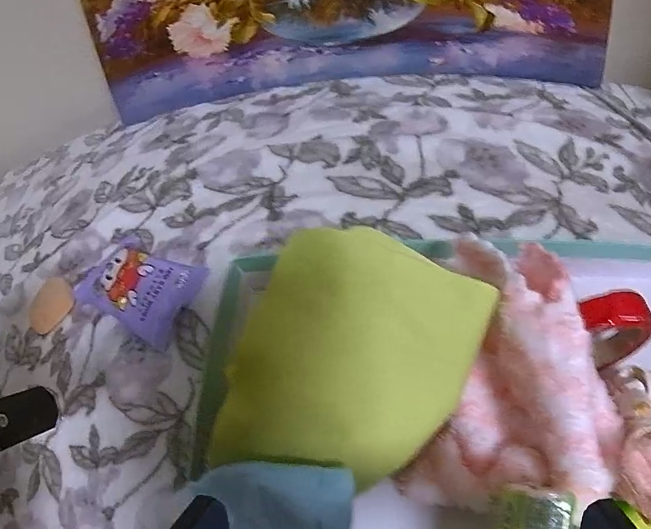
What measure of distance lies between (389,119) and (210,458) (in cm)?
32.5

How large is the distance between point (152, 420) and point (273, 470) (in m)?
0.132

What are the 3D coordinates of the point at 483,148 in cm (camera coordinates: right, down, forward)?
(12.4, -10.2, 32.7)

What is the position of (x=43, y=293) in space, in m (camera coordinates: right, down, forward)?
(-0.252, 0.007, 0.319)

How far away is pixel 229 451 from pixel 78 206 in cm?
40.5

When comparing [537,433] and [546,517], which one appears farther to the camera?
[537,433]

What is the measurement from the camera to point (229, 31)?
43.4cm

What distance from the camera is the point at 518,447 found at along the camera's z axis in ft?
0.515

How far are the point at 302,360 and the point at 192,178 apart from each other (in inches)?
10.58

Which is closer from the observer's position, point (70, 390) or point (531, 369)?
point (531, 369)

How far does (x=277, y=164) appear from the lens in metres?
0.355

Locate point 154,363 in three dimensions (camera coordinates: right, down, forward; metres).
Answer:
(-0.114, 0.058, 0.259)

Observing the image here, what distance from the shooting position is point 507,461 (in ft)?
0.509

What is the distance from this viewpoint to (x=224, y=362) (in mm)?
224

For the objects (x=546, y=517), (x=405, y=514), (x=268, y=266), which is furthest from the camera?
(x=268, y=266)

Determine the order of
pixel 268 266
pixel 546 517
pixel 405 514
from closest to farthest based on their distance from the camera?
pixel 546 517, pixel 405 514, pixel 268 266

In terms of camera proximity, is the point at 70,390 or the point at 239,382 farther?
the point at 70,390

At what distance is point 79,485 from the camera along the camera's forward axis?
8.45 inches

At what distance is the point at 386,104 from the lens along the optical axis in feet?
1.299

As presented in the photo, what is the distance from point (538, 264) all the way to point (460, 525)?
12.3 cm

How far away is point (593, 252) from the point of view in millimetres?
216

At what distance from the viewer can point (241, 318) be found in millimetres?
250

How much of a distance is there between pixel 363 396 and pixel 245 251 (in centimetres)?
18.1
